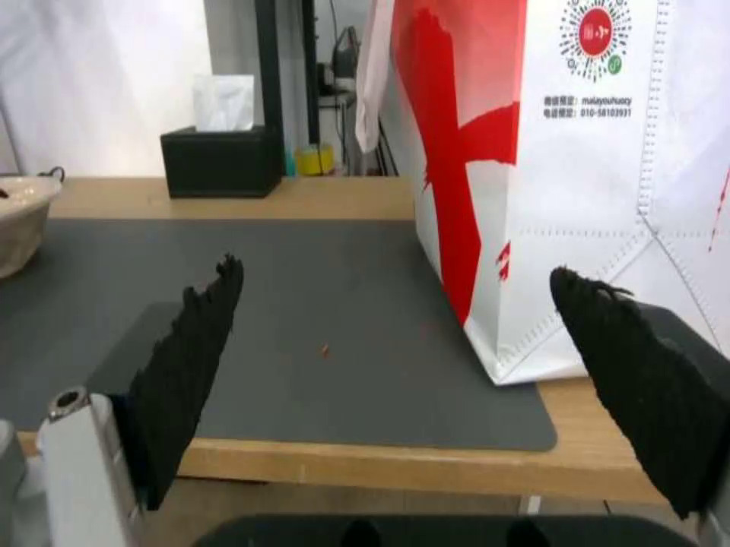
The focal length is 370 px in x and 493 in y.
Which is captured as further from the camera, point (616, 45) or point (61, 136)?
point (61, 136)

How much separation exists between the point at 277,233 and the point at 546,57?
436 millimetres

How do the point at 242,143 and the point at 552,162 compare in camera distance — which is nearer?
the point at 552,162

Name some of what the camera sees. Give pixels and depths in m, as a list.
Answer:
- bag (579, 190): 0.257 m
- small red scrap (325, 349): 0.348 m

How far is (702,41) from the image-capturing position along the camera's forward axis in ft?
0.781

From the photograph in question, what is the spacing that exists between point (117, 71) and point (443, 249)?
89.1cm

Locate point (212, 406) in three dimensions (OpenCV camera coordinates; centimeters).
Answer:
(-12.5, 8.0, 29.7)

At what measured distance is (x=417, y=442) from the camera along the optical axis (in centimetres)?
26.6

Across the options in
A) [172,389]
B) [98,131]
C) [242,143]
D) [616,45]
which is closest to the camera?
[172,389]

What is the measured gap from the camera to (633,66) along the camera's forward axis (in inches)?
9.47

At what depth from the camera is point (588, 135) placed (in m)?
0.249

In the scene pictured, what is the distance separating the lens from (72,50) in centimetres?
84.2

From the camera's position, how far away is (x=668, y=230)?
262mm

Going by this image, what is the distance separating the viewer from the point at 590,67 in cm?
24.1

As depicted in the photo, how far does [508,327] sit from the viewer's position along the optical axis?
0.283 meters

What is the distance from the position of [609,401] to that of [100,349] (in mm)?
417

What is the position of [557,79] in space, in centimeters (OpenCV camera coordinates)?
(12.4, -9.6, 24.3)

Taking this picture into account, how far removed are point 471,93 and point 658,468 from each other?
227 millimetres
